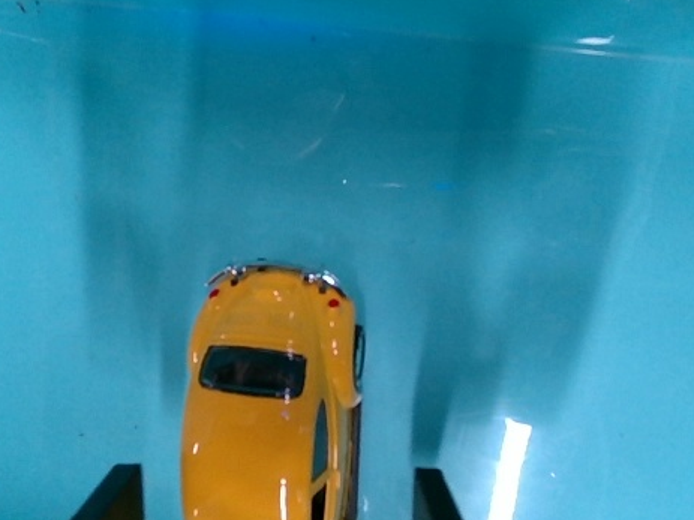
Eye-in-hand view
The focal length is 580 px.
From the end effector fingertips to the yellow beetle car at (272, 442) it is 1.4 inches.
